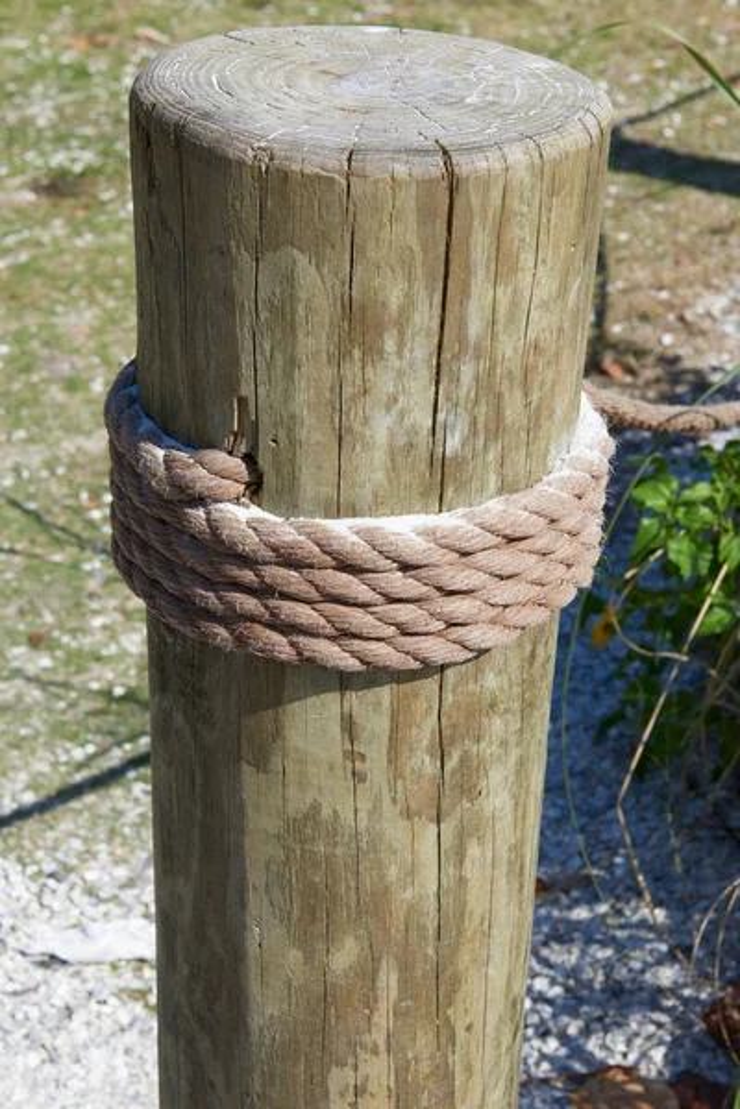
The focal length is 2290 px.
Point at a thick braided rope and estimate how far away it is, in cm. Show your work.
Position in the image: (343, 559)
Edge pixels: (113, 536), (591, 573)
Size in the image = √((591 − 113)² + (573 − 536)²) = 479 px
Real size ≈ 24.0 cm
Distance = focal length × real size / size in the image = 2290 × 24.0 / 479 = 114.7 cm
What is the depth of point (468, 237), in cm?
109.1
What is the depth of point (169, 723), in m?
1.258
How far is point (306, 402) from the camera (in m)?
1.122
